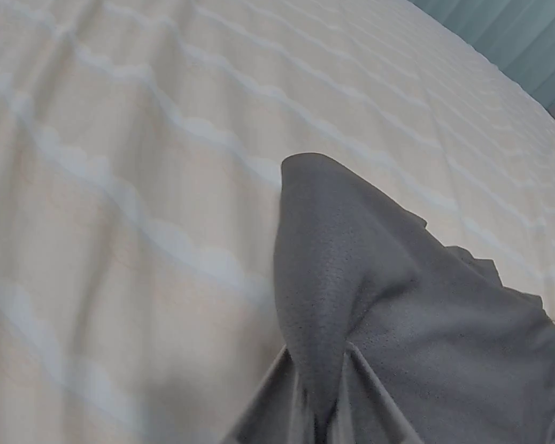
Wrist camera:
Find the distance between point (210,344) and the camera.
12.4 cm
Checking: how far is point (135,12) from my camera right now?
22.2 cm
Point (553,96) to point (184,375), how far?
189.0 cm
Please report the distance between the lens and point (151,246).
13.6 cm
